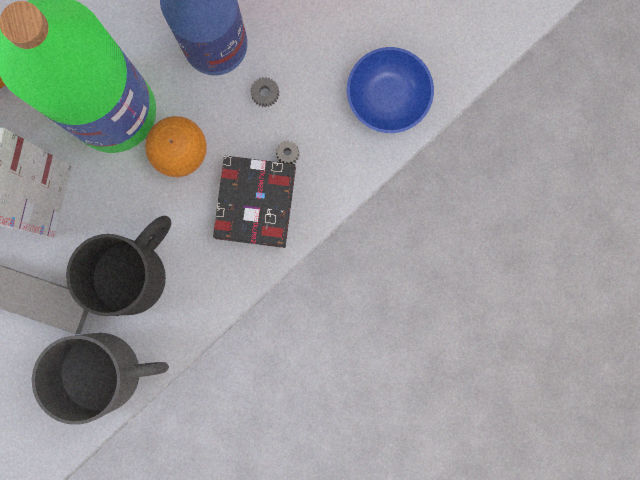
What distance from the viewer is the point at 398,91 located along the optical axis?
1.004 metres

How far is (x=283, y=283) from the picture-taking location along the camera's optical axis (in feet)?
5.677

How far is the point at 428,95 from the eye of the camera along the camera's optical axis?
986mm

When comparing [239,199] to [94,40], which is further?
[239,199]

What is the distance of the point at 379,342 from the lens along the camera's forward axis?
1.724 metres

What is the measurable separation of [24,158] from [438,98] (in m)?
0.410

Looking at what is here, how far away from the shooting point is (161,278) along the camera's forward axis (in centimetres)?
96.9

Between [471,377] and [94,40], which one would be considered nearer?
[94,40]

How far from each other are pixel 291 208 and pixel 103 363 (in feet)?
0.791

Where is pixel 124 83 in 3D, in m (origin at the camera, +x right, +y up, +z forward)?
(-0.166, 0.133, 0.847)

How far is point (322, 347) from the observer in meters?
1.723

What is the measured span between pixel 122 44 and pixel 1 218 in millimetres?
265

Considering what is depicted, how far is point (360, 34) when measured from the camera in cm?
101.2

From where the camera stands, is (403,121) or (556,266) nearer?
(403,121)

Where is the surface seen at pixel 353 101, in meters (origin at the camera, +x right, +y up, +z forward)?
(0.033, 0.137, 0.987)

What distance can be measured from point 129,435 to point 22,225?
0.899m

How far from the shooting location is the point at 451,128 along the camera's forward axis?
174.9cm
